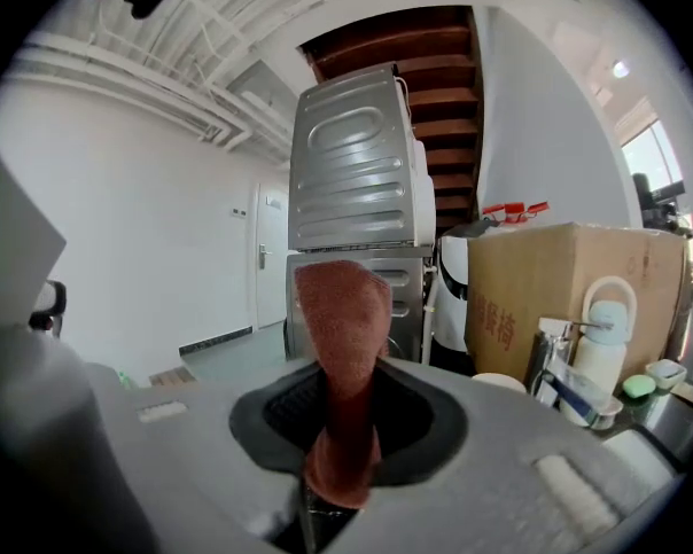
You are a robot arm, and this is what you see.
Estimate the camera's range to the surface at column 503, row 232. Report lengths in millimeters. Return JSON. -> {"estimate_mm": 343}
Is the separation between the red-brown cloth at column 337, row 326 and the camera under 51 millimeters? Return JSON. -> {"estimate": false}
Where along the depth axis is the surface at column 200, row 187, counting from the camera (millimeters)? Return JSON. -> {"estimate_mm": 1381}
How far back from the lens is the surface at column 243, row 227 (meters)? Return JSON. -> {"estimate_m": 1.921}
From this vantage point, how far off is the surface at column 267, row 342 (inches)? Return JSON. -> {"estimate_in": 72.2}
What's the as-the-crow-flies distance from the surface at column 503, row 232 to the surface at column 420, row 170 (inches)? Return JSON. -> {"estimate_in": 15.0}
